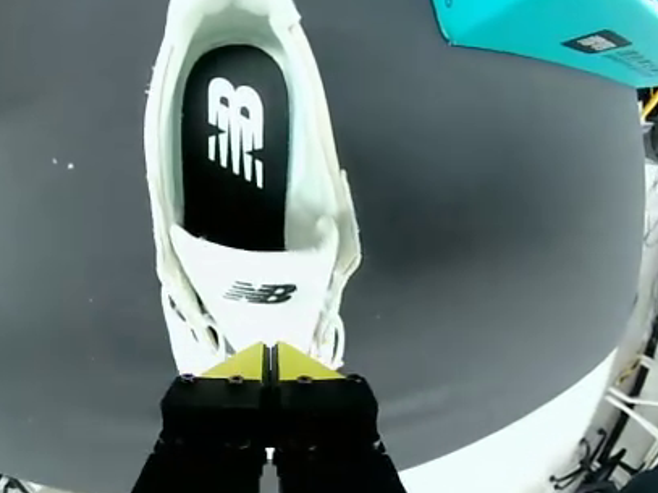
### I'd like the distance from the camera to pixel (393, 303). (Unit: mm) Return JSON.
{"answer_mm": 258}

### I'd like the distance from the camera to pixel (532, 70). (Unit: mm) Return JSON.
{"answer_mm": 252}

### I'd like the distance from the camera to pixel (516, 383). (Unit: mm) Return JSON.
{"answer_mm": 323}

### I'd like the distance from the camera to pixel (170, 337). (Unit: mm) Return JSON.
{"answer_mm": 221}

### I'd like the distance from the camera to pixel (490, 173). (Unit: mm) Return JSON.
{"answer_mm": 257}

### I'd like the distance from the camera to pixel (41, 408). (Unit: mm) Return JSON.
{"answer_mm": 210}

